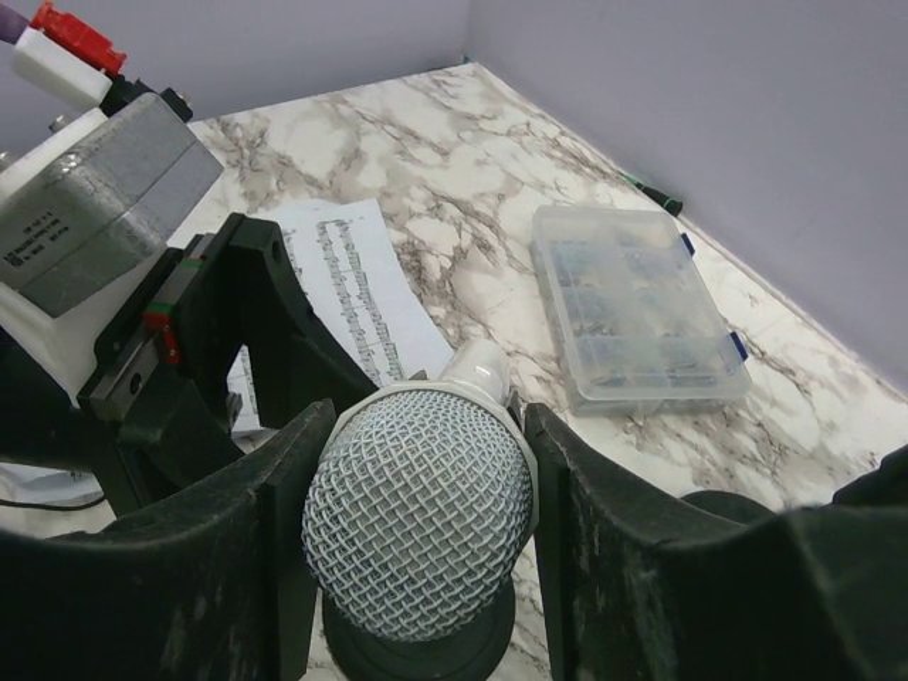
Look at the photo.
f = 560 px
Check whether the width of the white microphone is under 120 millimetres. Yes or no? -> Yes.
please estimate depth for the white microphone
No need to be exact. -> 100 millimetres.
For the log: distance between the black round-based mic holder at pixel (464, 656) and the white microphone at pixel (420, 514)? No need to be exact. -> 251 millimetres.
